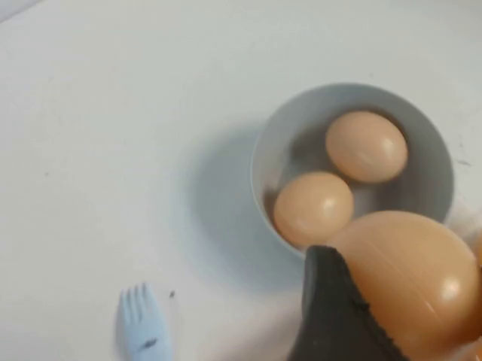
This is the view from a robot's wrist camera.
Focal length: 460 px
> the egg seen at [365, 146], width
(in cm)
I'd say 5.2 centimeters.
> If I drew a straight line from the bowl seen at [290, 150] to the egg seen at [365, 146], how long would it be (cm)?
Best guess: 5.6 centimeters.
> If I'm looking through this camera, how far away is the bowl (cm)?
The camera is 33.0 centimeters from the bowl.
